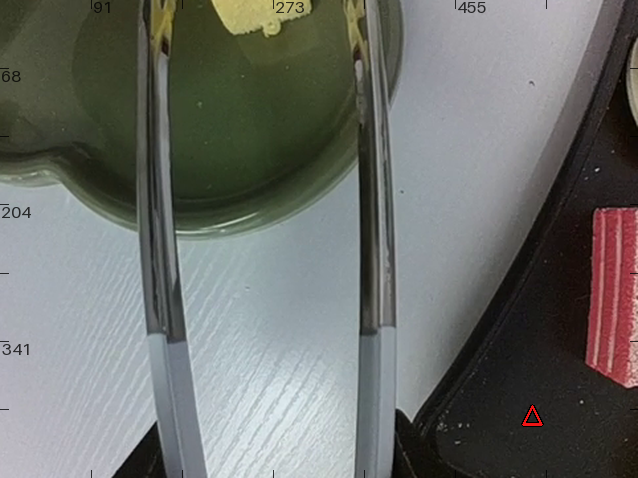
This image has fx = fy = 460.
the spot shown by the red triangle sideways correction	right: 4 inches
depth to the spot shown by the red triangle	6 inches
